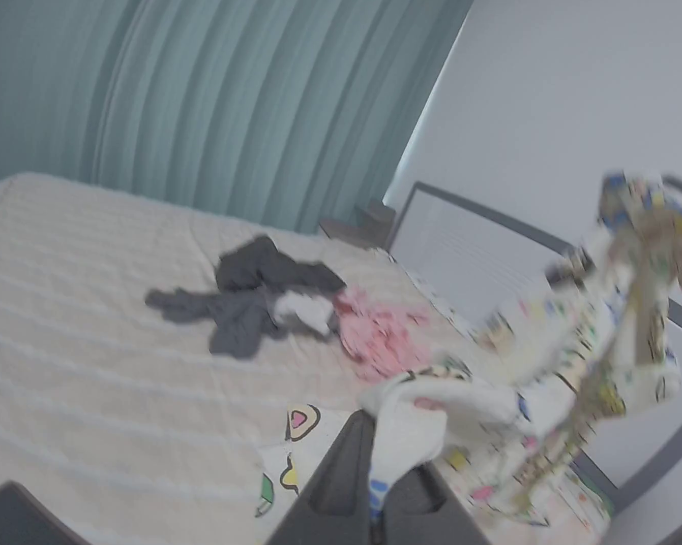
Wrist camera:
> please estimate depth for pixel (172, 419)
0.3m
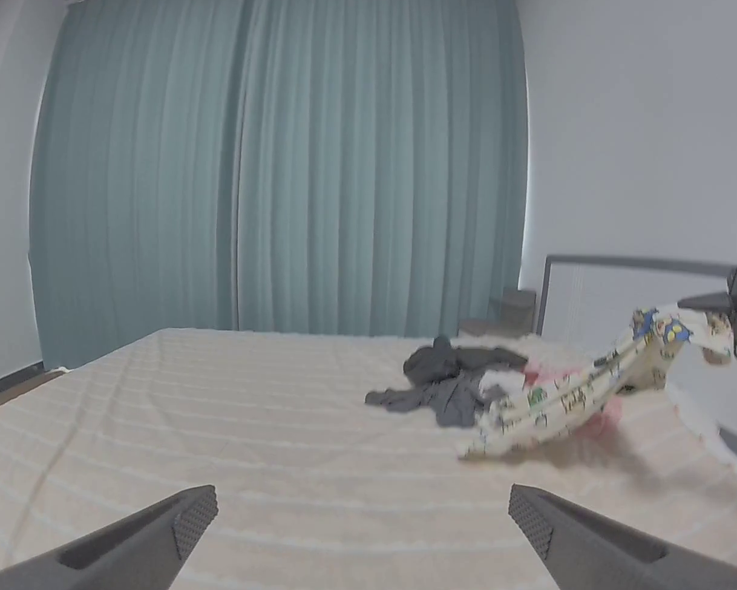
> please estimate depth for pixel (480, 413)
0.7m
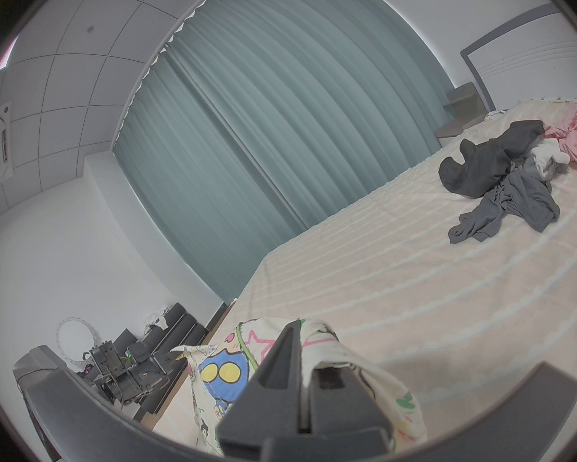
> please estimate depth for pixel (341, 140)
1.1m
